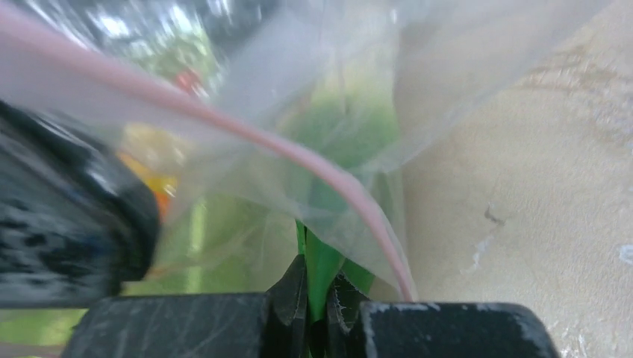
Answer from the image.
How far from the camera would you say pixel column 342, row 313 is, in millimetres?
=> 79 mm
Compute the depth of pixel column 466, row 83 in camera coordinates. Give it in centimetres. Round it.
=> 25 cm
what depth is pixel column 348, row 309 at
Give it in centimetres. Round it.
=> 8 cm
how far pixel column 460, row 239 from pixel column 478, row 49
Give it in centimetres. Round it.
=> 16 cm
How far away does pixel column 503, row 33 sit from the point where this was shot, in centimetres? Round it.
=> 25 cm
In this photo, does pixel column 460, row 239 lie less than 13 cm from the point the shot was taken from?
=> no
